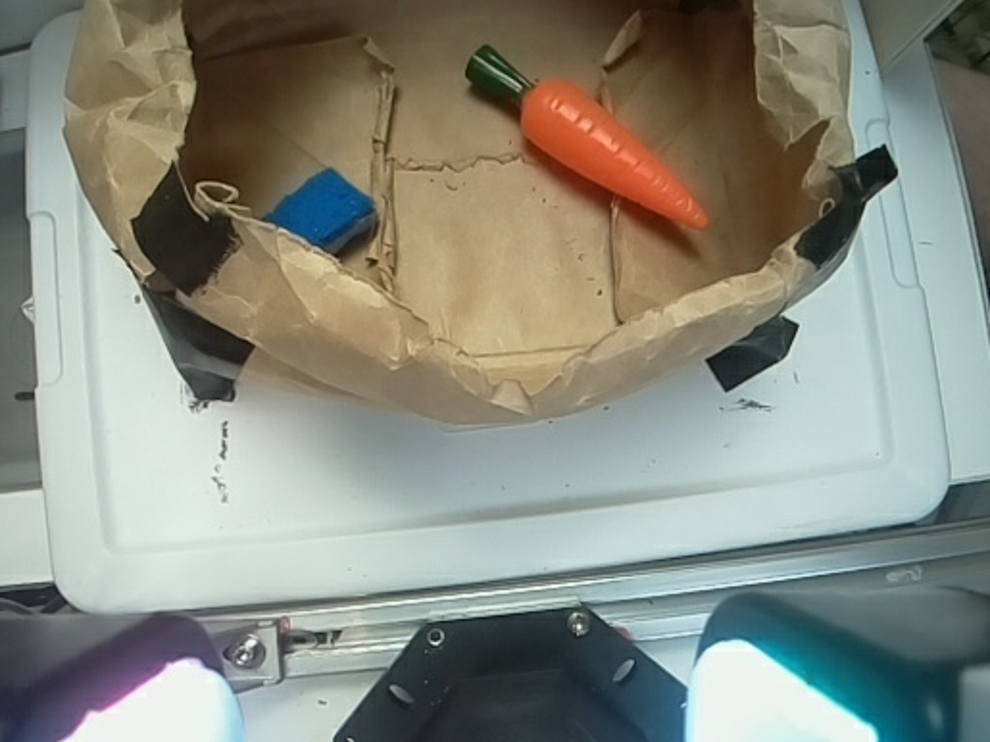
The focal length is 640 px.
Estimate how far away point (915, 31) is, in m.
0.259
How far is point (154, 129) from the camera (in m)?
0.180
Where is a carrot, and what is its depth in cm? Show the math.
Pixel: (610, 147)
Opposite edges: (473, 54), (703, 227)
Span in the image = sqrt((703 - 473)^2 + (227 - 54)^2) = 288 px
True span: about 12.9 cm
Depth = focal length * true span / span in the image = 640 * 12.9 / 288 = 28.7 cm
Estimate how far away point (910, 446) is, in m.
0.276
